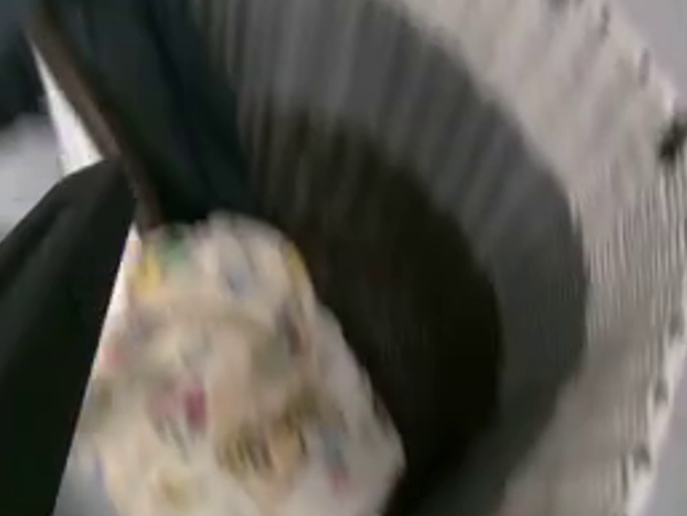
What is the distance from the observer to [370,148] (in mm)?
781

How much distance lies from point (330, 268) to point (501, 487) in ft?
1.156

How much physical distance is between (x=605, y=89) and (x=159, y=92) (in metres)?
0.264

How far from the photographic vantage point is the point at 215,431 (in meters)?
0.354

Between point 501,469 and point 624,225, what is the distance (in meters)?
0.175

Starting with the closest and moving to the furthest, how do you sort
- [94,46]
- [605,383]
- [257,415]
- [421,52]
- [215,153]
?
[257,415] → [94,46] → [605,383] → [215,153] → [421,52]

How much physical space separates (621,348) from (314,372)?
20.6 centimetres

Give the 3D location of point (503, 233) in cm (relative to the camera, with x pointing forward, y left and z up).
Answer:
(69.1, -13.0, 2.0)

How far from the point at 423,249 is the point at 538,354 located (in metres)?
0.186

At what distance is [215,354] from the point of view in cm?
35.0

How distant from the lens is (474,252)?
0.735 meters

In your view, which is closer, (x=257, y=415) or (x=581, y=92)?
(x=257, y=415)

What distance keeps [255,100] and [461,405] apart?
0.322 m

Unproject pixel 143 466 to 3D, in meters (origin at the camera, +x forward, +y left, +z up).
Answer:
(0.379, 0.085, -0.089)

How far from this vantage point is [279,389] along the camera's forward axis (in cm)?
34.9

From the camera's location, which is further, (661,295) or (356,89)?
(356,89)

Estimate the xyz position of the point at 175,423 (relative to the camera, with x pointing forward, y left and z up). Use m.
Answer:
(0.361, 0.068, -0.067)

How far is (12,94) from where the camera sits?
448mm

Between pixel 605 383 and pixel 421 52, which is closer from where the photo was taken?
pixel 605 383

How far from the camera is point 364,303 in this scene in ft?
2.694

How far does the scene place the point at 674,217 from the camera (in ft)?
1.506

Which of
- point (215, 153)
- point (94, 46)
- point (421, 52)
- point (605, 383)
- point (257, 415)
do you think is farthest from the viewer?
point (421, 52)

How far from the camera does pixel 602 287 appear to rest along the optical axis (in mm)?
547
